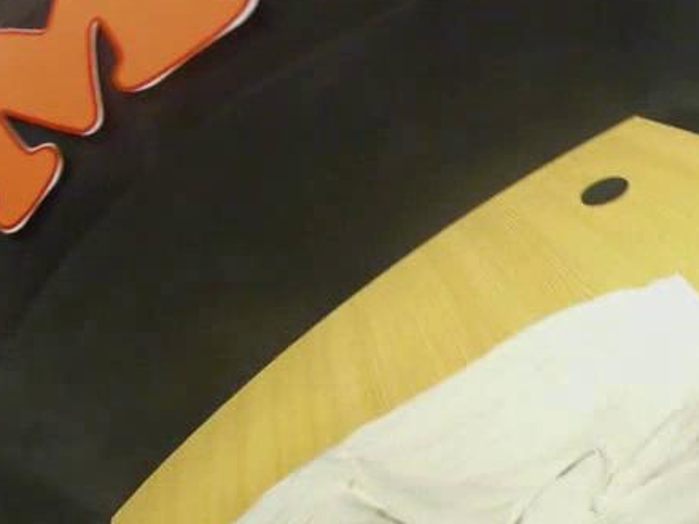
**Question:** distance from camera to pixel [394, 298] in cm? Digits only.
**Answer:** 56.9

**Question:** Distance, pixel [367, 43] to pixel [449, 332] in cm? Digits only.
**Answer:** 37.8

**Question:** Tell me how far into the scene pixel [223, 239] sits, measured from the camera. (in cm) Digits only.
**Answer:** 61.5

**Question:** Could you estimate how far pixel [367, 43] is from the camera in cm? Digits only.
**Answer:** 54.6

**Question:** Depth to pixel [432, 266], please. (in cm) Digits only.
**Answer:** 57.1

